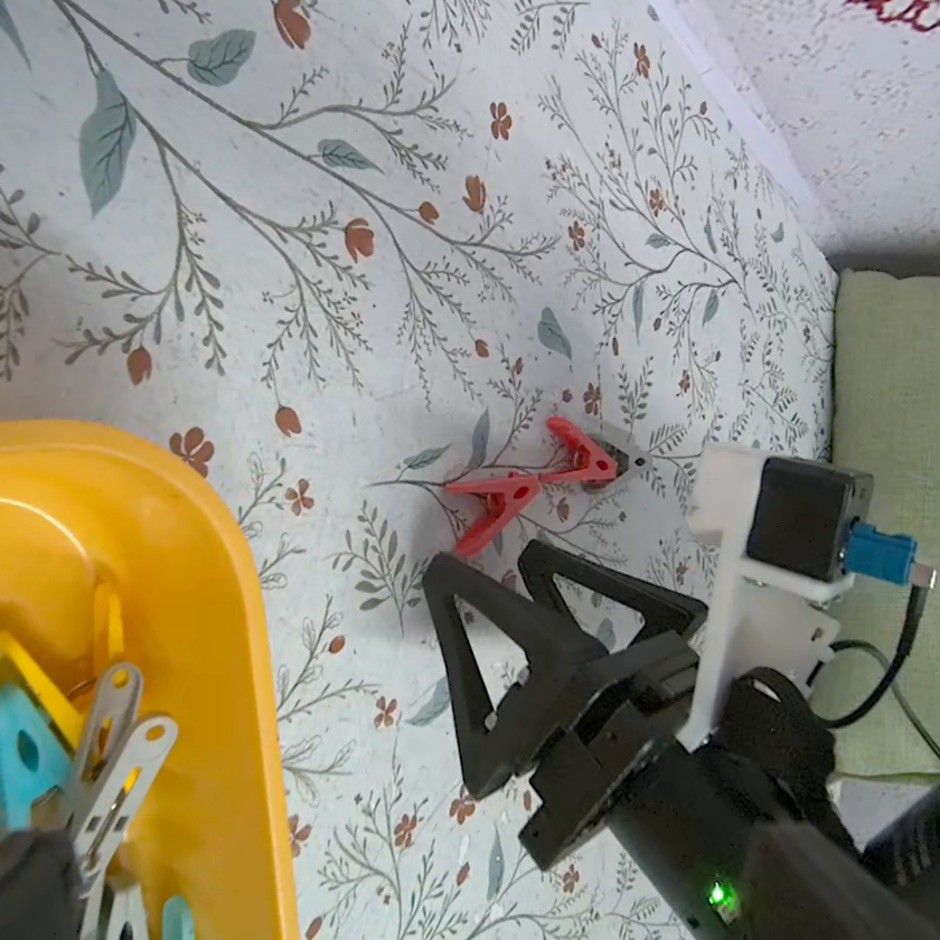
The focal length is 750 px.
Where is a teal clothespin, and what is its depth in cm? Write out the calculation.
Location: (29, 760)
Edge pixels: (11, 686), (38, 799)
Size in pixels = sqrt((38 - 11)^2 + (799 - 686)^2) = 116 px
True size: about 3.0 cm
Depth = focal length * true size / size in pixels = 750 * 3.0 / 116 = 19.4 cm
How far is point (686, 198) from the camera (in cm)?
48.2
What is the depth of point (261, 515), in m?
0.26
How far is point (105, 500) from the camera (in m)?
0.20
